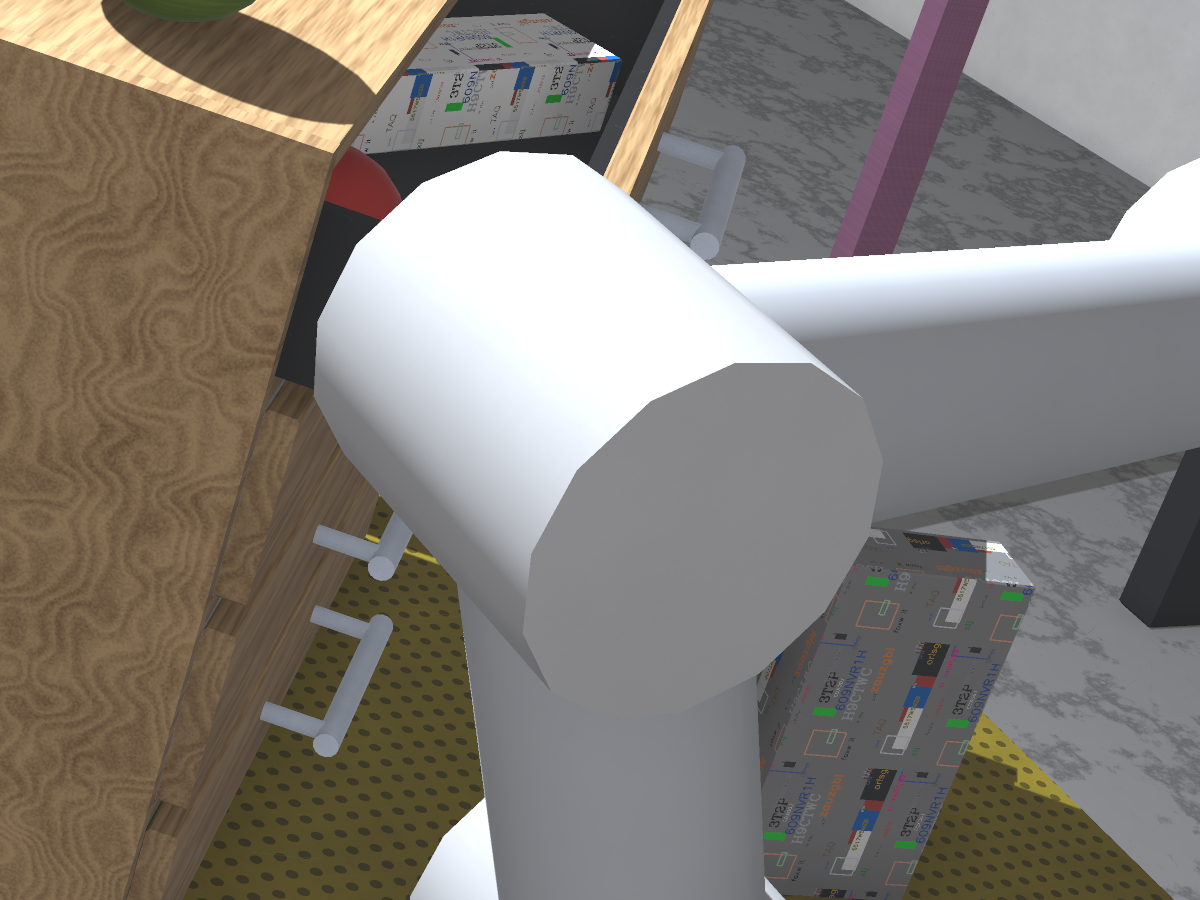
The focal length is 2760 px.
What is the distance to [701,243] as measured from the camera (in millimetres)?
1032

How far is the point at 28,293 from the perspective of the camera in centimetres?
89.6

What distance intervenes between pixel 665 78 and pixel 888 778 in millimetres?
339

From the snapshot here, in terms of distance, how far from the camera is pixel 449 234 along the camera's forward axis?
0.675m

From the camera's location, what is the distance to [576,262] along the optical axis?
65.8cm

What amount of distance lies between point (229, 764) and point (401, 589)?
0.298 meters

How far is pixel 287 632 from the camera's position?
3.744 feet

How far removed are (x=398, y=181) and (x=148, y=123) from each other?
23.6cm

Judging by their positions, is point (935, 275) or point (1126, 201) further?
point (1126, 201)

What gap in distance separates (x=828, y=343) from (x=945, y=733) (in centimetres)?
53.0

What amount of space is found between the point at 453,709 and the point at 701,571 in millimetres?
650

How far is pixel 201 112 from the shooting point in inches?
33.99

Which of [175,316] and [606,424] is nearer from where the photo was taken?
[606,424]

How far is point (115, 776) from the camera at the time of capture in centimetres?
96.6

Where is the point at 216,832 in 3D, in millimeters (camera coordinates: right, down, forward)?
(-159, 159, 1149)

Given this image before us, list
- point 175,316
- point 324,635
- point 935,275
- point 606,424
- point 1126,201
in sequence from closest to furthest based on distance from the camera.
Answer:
1. point 606,424
2. point 935,275
3. point 175,316
4. point 324,635
5. point 1126,201

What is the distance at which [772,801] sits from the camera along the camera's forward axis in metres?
1.205

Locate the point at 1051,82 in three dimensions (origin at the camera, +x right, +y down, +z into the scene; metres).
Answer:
(0.791, -0.644, 4.846)

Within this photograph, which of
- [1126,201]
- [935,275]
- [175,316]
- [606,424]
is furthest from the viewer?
[1126,201]

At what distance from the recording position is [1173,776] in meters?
2.865

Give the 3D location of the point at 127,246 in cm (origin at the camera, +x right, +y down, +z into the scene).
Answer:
(-15.1, -6.5, 88.5)

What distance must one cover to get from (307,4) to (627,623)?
0.404 m

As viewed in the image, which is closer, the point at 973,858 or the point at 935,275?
the point at 935,275
